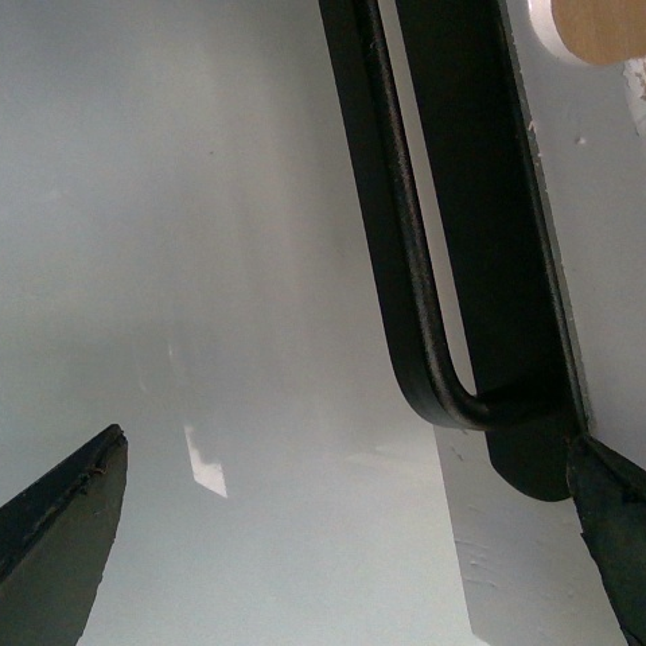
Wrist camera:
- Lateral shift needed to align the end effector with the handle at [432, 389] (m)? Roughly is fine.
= 0.02 to the right
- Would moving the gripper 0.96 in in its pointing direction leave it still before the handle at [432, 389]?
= Nope
